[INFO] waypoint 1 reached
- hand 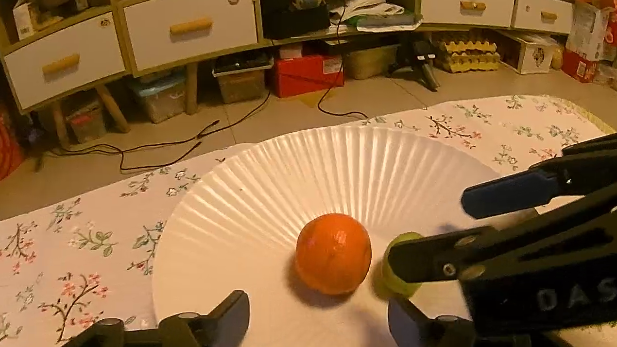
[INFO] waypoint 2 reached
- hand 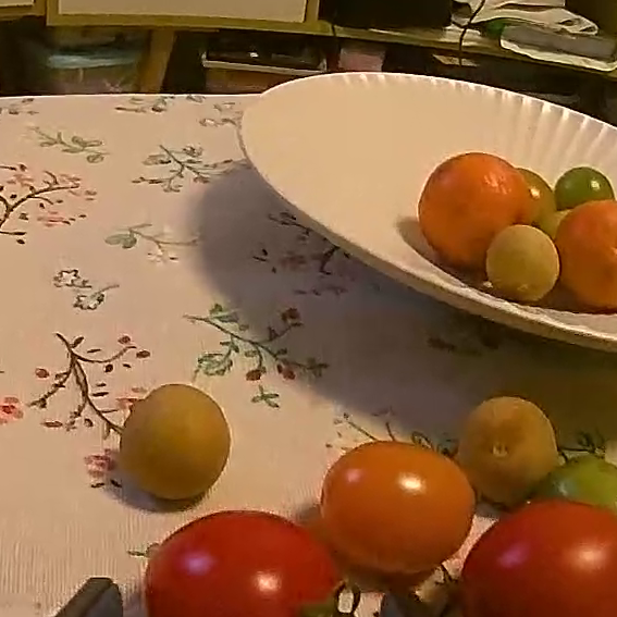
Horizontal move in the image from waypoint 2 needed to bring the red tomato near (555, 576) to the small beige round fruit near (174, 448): left.
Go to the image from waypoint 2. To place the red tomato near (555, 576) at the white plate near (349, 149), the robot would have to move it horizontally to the left in the image.
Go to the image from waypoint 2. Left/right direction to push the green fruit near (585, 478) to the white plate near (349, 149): left.
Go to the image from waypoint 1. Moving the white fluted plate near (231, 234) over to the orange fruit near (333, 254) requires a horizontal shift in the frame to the right.
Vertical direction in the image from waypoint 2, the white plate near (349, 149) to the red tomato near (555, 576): down.
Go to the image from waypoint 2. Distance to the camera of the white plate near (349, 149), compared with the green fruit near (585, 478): farther.
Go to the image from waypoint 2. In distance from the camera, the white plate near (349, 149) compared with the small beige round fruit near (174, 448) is farther.
